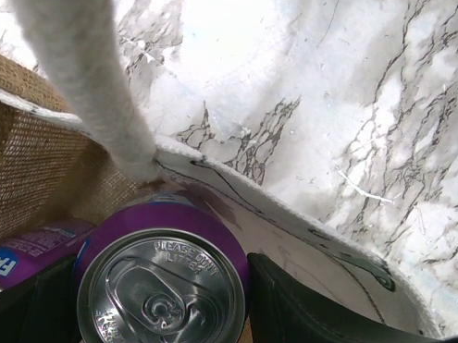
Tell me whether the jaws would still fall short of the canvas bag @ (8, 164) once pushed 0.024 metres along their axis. No.
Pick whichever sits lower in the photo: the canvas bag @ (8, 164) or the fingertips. The fingertips.
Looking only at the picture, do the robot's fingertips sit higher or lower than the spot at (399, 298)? Higher.
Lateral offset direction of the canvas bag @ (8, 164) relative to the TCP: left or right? Left.
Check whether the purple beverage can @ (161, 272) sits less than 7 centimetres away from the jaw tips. Yes.
